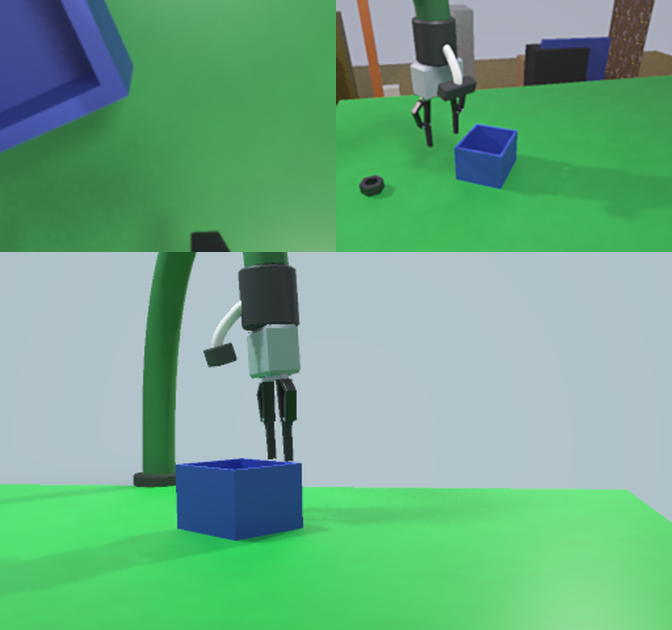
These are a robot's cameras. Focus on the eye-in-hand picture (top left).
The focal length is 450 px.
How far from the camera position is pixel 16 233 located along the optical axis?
207 mm

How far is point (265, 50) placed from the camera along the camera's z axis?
0.636ft

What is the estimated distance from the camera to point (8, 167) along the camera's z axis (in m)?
0.199

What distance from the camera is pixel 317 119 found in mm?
202

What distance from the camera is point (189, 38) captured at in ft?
0.626

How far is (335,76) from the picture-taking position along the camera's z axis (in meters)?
0.198
